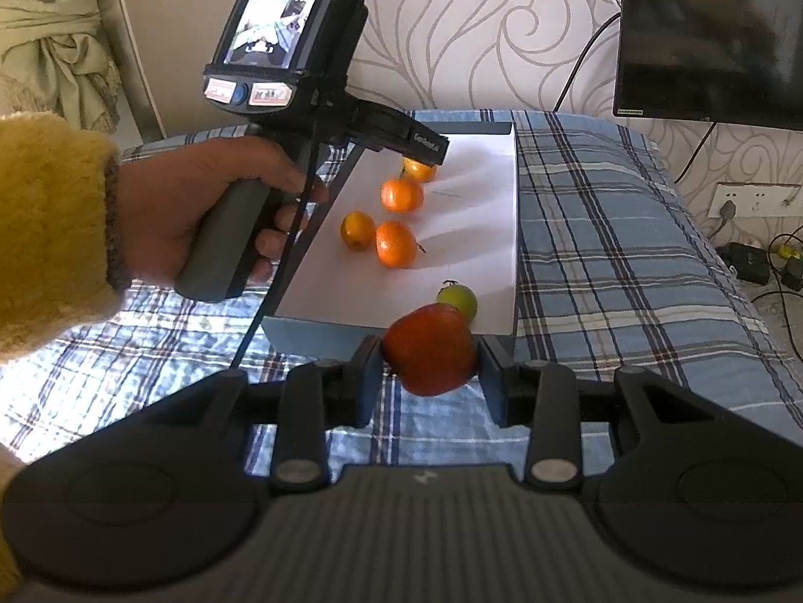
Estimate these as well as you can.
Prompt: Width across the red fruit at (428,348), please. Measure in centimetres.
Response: 2.6 cm

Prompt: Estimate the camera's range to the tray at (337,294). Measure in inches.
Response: 13.5 in

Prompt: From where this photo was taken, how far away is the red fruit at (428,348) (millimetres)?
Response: 124 mm

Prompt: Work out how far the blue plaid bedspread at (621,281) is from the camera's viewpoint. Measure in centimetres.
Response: 33.0 cm

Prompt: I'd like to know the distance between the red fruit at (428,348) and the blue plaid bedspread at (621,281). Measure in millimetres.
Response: 259 mm

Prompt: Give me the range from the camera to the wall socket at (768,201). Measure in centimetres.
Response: 74.8 cm

